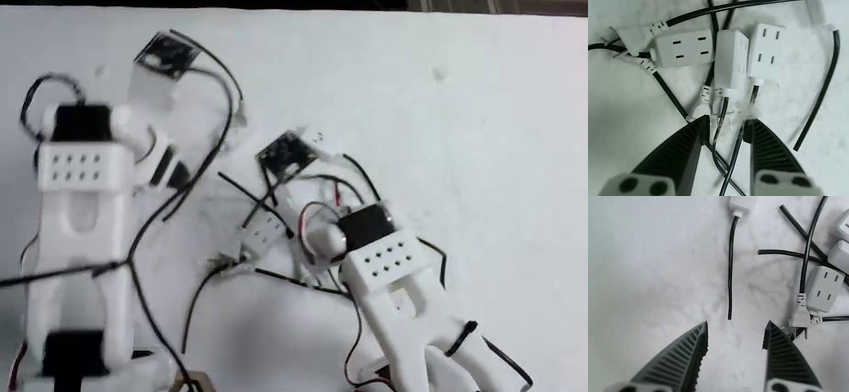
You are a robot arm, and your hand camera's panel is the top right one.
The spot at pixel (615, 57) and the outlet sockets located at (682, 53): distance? 63 millimeters
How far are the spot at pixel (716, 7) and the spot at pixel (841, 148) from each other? 200 millimeters
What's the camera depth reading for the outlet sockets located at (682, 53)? 161 millimeters
